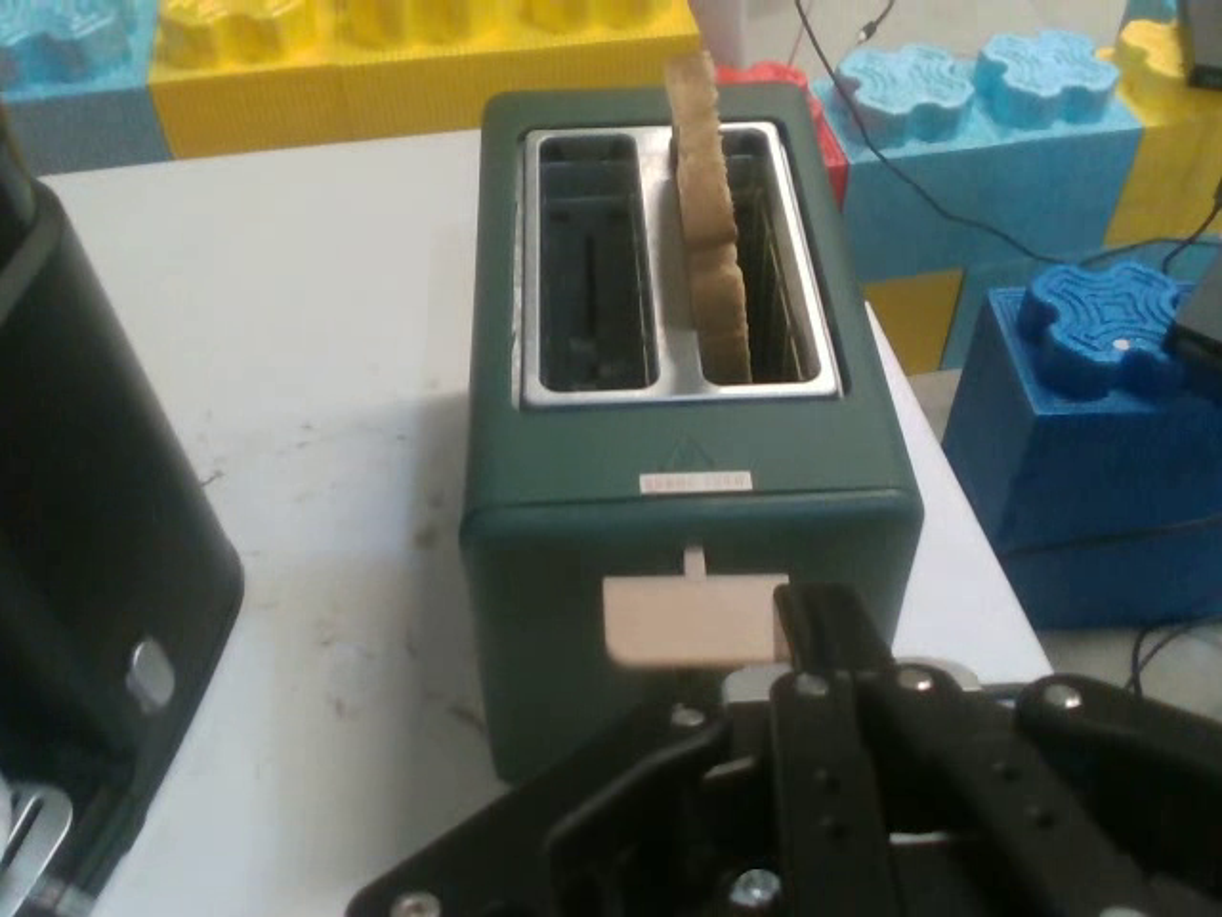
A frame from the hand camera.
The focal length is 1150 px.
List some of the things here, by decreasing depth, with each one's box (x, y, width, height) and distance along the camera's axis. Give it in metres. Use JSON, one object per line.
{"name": "yellow toy block", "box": [865, 269, 99, 105], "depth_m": 1.272}
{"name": "light blue toy block", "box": [941, 243, 279, 126], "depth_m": 1.238}
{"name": "yellow toy block", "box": [1100, 21, 122, 225], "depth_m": 1.195}
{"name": "light blue toy block", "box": [815, 31, 327, 252], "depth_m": 1.128}
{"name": "dark blue toy block", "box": [1001, 523, 221, 106], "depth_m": 1.039}
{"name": "yellow toy block", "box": [336, 0, 365, 139], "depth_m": 0.960}
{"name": "yellow toy block", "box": [149, 0, 202, 159], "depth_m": 0.934}
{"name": "light blue toy block", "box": [0, 0, 170, 174], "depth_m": 0.920}
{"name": "dark blue toy block", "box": [945, 262, 277, 292], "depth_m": 0.887}
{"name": "bread slice", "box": [666, 52, 84, 332], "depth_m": 0.333}
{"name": "green toaster", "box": [460, 86, 462, 695], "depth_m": 0.317}

